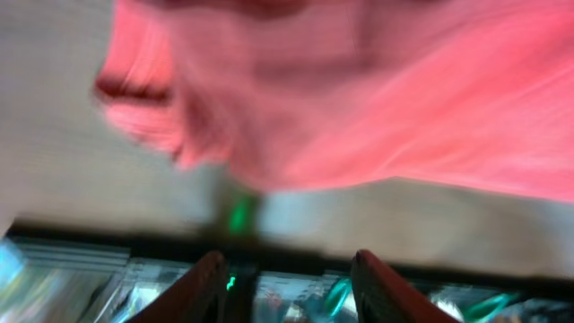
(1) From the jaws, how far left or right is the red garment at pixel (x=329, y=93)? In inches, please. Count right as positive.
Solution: 0.9
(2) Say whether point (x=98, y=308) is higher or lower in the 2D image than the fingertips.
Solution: lower
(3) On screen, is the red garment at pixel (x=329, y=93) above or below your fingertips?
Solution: above
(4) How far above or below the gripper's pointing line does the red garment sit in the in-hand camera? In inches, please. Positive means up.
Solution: 1.3
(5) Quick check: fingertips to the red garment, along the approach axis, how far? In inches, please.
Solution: 3.8
